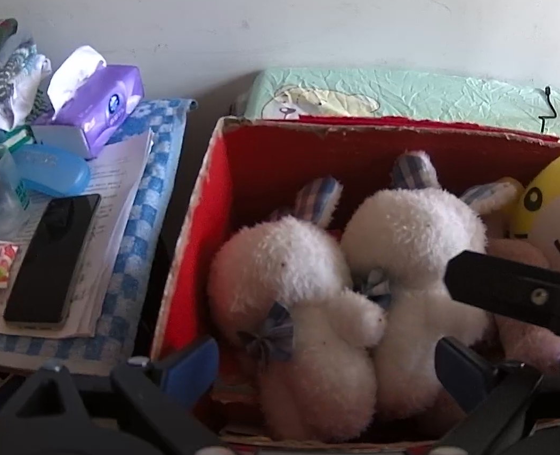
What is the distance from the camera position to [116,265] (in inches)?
13.48

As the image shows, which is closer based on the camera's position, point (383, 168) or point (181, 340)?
point (181, 340)

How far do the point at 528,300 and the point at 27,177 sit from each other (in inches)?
19.37

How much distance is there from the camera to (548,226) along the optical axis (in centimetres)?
19.3

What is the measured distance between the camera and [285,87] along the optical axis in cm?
53.0

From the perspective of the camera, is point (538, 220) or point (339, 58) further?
point (339, 58)

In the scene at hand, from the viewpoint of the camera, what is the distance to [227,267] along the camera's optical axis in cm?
18.4

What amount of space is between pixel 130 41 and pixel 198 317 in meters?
0.544

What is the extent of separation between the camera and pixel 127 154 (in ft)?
1.497

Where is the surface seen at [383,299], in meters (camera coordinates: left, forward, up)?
(-0.048, 0.179, -0.034)

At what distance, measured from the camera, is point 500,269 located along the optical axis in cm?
10.4

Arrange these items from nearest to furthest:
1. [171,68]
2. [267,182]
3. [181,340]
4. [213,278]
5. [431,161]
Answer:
[181,340], [213,278], [431,161], [267,182], [171,68]

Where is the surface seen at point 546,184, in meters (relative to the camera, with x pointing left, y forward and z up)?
(-0.163, 0.204, 0.029)

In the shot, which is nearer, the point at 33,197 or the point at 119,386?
the point at 119,386

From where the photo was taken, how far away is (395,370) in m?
0.154

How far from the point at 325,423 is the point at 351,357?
3.0 centimetres

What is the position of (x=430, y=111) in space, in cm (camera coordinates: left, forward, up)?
(-19.6, 48.6, 15.7)

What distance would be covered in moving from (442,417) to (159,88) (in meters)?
0.632

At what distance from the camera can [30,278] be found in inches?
12.86

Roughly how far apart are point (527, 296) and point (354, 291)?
4.02 inches

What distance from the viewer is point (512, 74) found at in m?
0.555

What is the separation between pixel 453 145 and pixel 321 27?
395mm

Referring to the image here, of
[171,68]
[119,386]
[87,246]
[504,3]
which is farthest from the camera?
[171,68]
